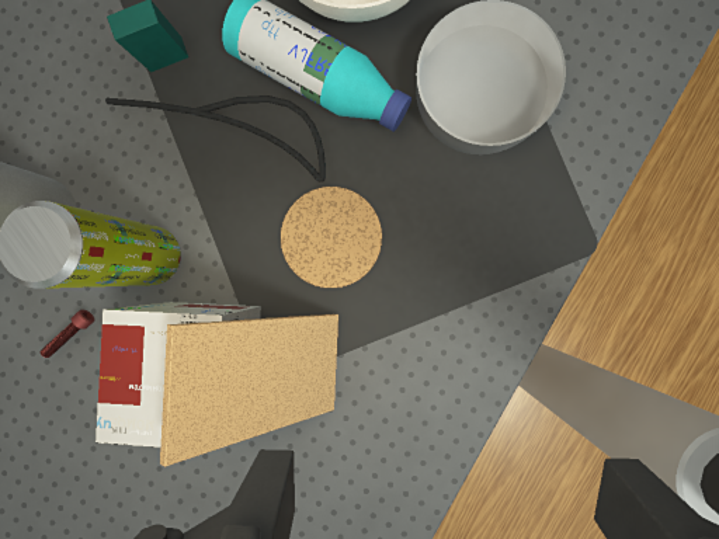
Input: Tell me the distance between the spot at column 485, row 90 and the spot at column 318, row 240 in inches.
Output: 7.6
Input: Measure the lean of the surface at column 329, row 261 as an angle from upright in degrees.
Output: 90
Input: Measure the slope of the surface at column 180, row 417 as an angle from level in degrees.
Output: 55
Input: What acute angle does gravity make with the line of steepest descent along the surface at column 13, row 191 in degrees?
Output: 1
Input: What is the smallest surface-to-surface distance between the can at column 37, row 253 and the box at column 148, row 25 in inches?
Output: 5.5
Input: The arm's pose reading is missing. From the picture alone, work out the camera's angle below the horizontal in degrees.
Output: 87
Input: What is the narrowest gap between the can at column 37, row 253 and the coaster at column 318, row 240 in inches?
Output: 3.6
